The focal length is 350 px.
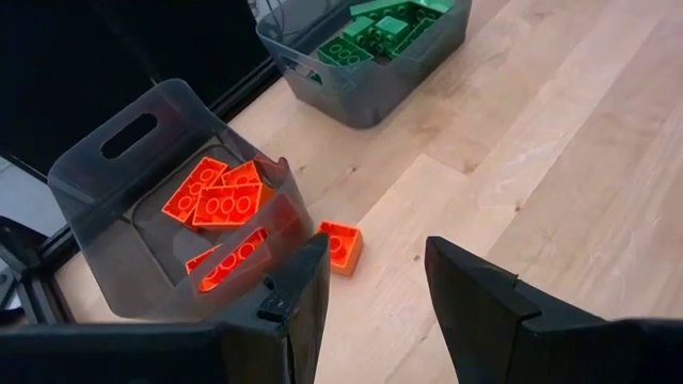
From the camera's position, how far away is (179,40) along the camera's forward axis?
48.85 inches

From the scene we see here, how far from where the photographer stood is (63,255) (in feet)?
1.081

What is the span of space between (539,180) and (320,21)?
298 mm

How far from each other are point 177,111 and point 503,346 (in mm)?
346

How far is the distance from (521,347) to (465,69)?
34.0 cm

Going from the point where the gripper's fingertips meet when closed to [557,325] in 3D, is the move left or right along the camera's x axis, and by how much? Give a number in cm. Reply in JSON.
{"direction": "right", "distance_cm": 2.4}

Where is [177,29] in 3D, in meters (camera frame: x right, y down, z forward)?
(-0.595, -0.595, 1.223)

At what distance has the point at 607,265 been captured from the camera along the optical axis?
22.4cm

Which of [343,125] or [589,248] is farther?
[343,125]

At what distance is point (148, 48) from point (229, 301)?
1224mm

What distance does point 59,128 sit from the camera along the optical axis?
1.139 metres

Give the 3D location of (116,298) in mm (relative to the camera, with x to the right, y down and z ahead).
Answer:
(-135, 61, 204)

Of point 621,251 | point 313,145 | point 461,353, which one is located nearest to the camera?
point 461,353

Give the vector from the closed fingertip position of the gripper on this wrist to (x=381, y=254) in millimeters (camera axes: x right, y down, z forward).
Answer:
(18, 26, 155)

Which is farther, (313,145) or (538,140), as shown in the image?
(313,145)

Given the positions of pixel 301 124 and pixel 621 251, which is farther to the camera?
pixel 301 124

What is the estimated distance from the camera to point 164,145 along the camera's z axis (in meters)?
0.345

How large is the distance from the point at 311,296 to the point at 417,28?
338 mm

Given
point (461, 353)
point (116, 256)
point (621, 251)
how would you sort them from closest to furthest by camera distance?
point (461, 353)
point (621, 251)
point (116, 256)

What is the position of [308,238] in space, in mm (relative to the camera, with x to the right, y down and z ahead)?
(-29, 35, 283)

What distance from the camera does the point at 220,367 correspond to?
3.7 centimetres

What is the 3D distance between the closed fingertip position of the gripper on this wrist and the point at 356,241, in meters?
0.147

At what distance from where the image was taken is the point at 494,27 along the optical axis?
0.369 metres

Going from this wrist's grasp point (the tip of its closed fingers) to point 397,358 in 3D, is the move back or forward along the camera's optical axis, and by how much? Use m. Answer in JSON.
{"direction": "forward", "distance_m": 0.115}

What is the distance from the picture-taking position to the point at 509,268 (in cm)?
23.7

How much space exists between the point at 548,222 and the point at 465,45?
21.4cm

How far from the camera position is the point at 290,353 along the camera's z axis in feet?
0.209
